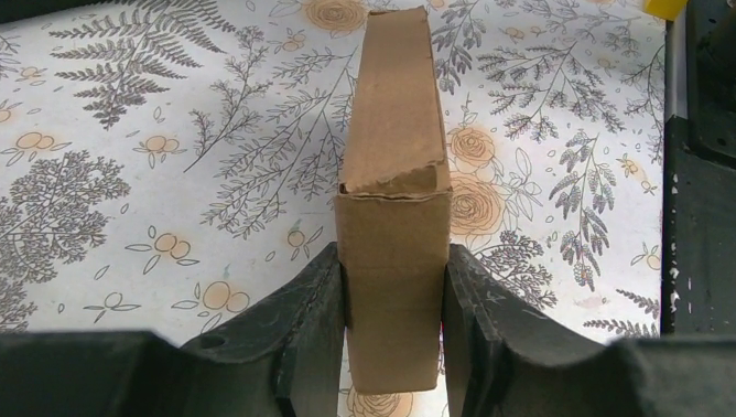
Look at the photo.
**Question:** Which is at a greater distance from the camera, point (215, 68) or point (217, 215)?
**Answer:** point (215, 68)

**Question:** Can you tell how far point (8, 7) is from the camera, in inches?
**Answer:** roughly 11.3 inches

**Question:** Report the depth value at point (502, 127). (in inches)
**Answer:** roughly 11.1 inches

